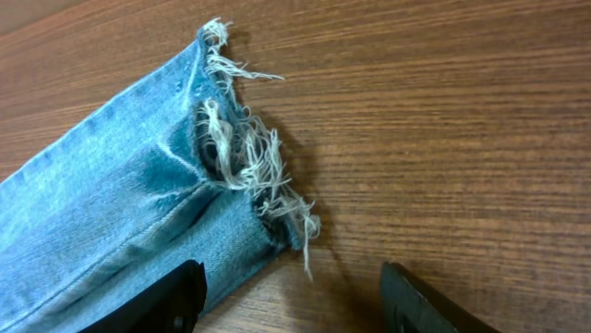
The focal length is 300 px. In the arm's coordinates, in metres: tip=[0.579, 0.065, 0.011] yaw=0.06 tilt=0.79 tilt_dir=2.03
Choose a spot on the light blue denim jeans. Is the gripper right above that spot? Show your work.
Light blue denim jeans: at (154, 191)
Spot straight below the gripper: (312, 272)
Offset right in the image ≈ -0.070 m
Offset up in the image ≈ 0.033 m
Image right, in the arm's axes = (cos(yaw), sin(yaw)) = (cos(0.06), sin(0.06)) = (0.998, 0.060)
Image up, in the arm's axes = (-sin(yaw), cos(yaw)) = (-0.060, 0.998)
Move = offset right × image right + offset up × image up = -0.070 × (0.998, 0.060) + 0.033 × (-0.060, 0.998) = (-0.072, 0.029) m
Goal = tip + move = (0.579, 0.065) + (-0.072, 0.029) = (0.507, 0.094) m
Distance to move = √((-0.072)² + 0.029²) = 0.078 m
Lined up (within 0.02 m)? 0.078 ≥ 0.02, so no
